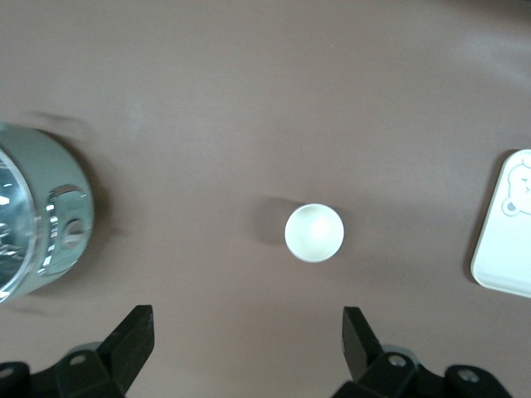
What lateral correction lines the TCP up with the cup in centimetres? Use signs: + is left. -7.3
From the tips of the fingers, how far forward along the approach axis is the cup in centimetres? 27.0
